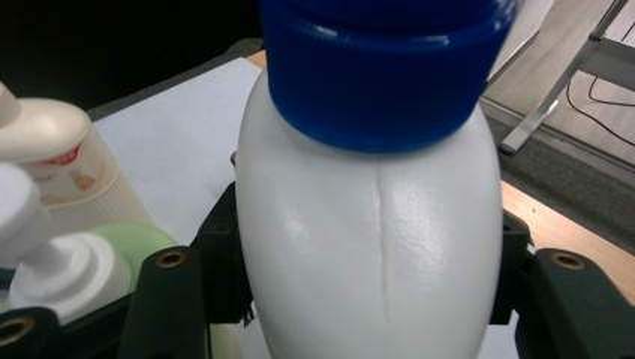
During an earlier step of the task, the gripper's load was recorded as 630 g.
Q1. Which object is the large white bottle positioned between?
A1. The large white bottle is between the dark jaws of the gripper.

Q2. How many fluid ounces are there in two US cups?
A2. There are 16 US fluid ounces in two US cups.

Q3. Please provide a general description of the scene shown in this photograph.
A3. A white bottle with a blue cap is held between the dark jaws of a gripper in the foreground. Other pale containers stand at the left, near a white sheet on a table. A grey metal leg and dark cables are visible on the floor at the upper right.

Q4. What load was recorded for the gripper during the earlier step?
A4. 630 g

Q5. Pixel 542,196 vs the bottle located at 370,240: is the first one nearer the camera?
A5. Nope

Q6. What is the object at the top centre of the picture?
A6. A blue cap

